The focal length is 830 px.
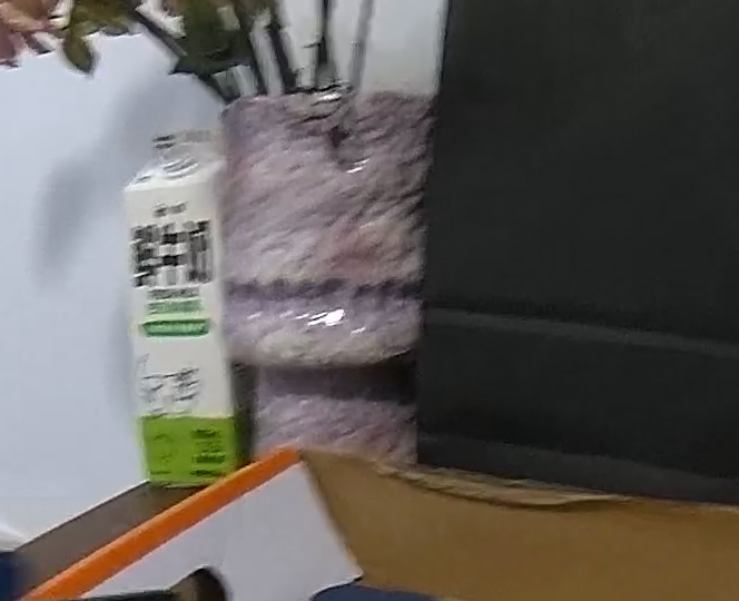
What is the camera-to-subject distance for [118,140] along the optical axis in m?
0.678

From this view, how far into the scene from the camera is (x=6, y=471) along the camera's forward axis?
2.755 ft

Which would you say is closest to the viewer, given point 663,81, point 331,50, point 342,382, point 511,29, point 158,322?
point 663,81

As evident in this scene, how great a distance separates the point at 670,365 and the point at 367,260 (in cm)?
16.3

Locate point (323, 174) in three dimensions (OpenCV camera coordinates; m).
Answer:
(-0.025, -0.065, 0.424)

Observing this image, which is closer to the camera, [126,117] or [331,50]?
[331,50]

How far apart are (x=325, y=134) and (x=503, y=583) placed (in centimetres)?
23.7

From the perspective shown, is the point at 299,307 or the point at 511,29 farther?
the point at 299,307

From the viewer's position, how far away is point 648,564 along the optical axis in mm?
301

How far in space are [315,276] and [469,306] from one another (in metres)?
0.082

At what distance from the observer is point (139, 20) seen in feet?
1.499

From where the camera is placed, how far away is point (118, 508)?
51.3 cm

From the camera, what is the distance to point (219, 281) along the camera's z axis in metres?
0.509

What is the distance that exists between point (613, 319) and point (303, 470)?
156mm

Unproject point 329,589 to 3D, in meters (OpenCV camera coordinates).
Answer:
(-0.018, 0.114, 0.320)

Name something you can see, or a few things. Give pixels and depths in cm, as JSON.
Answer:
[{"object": "green-and-white carton", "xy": [178, 321], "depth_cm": 52.1}, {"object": "black paper bag", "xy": [701, 198], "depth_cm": 33.9}]

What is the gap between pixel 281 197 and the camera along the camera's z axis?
1.409ft

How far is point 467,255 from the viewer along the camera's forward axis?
39.8cm
